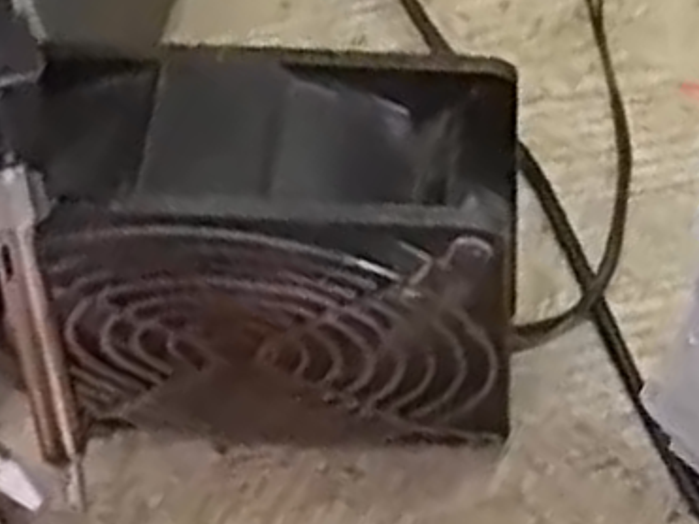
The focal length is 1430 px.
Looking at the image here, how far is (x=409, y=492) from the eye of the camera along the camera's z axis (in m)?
0.372

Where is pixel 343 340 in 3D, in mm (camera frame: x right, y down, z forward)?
(-1, 17, 327)

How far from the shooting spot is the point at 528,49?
42.7 cm

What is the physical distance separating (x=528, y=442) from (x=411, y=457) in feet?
0.100

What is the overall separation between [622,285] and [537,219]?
0.099 ft

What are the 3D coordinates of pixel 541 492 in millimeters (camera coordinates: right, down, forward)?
(49, 59, 369)

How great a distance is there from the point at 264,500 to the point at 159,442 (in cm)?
3.2

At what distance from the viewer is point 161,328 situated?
0.322 metres

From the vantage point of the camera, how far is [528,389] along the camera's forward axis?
1.249ft

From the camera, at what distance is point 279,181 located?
28.0 cm

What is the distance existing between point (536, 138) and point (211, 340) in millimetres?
135

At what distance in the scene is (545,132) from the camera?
0.414m

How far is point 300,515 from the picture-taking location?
374 millimetres

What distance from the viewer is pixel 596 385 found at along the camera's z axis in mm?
380

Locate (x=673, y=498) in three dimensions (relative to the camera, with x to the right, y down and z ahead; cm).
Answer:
(8.2, 6.0, 36.4)

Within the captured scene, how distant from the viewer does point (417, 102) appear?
0.966 ft

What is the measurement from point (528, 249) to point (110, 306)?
0.133m
